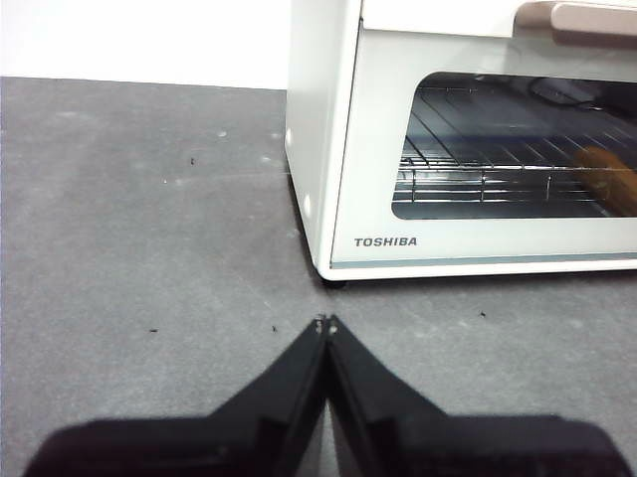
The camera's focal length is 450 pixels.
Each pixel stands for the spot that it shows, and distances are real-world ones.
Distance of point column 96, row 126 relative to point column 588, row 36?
approx. 0.488 m
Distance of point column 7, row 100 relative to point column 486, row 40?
approx. 0.583 m
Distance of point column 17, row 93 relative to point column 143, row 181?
approx. 0.307 m
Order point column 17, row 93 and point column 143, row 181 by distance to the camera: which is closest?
point column 143, row 181
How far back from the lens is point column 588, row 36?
approx. 0.197 m
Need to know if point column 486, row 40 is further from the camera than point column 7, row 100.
no
